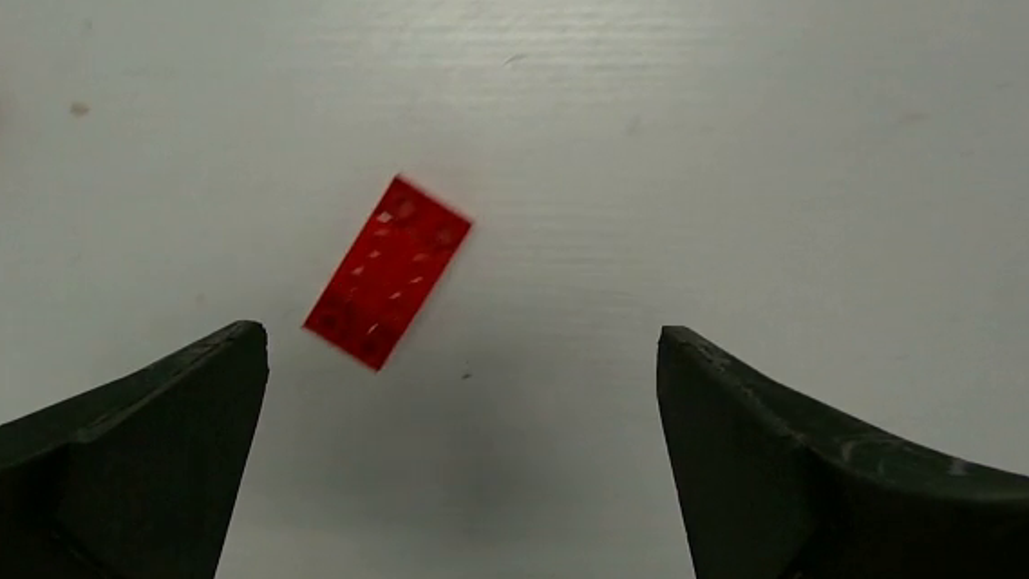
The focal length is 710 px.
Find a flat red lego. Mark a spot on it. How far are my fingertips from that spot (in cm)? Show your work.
Where the fingertips would meet: pixel (458, 340), depth ≈ 14.9 cm
Flat red lego: pixel (387, 270), depth ≈ 24.5 cm
Forward = object depth − fingertip depth = 24.5 − 14.9 = 9.6 cm
Right of the fingertips ≈ -2.8 cm
Down from the fingertips ≈ -1.3 cm
Straight-line distance = √(forward² + right² + down²) = √(9.6² + (-2.8)² + (-1.3)²) = 10.1 cm
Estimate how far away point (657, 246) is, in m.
0.264
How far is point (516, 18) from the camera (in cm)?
25.1
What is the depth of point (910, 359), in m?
0.272
